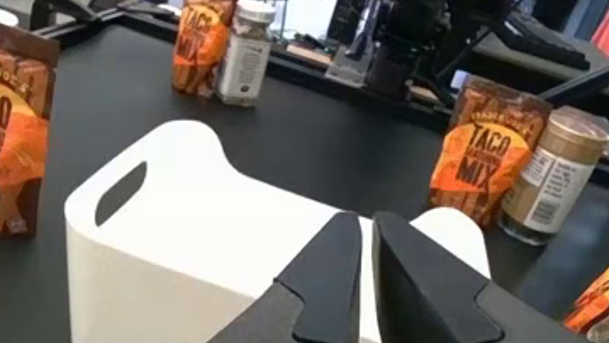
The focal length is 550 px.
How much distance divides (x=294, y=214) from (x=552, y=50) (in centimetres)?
84.7

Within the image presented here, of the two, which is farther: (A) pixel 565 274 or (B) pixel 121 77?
(B) pixel 121 77

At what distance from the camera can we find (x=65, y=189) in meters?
0.39

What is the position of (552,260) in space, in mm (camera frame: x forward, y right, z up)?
(485, 219, -78)

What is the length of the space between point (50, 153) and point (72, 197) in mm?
202

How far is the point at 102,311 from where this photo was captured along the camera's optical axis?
0.815 feet

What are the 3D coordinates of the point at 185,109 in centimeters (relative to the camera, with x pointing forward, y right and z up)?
(55.5, -12.0, 6.3)

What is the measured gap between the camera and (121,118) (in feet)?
1.65

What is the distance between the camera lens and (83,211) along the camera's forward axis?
24.1 cm

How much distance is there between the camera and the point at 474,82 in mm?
486

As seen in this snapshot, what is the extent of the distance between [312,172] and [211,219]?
19.1 cm

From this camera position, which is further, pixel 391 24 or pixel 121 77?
pixel 391 24

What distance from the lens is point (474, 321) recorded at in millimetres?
64

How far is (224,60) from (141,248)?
1.220ft

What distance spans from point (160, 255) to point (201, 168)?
11.7cm

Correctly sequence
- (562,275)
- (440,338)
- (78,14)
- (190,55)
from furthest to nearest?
(78,14) > (190,55) > (562,275) > (440,338)

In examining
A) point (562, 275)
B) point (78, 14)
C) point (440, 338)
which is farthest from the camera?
point (78, 14)

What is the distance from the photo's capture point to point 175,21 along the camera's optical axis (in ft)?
2.50

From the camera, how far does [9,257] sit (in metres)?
0.32

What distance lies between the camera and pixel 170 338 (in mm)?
245

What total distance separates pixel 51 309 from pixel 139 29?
515mm

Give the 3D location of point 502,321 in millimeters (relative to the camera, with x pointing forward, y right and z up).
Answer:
(64, 23, -17)
